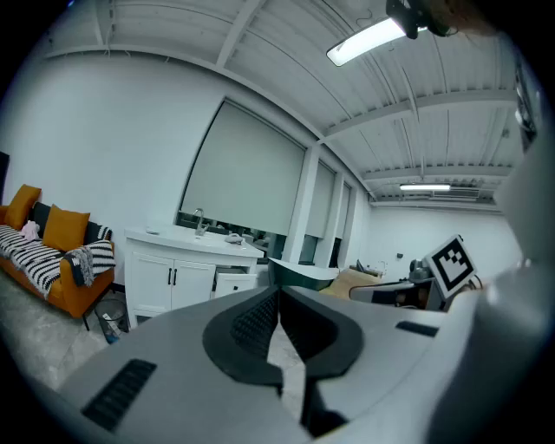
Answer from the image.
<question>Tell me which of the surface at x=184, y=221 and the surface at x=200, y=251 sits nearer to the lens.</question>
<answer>The surface at x=200, y=251, I think.</answer>
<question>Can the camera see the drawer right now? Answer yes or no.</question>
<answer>Yes</answer>
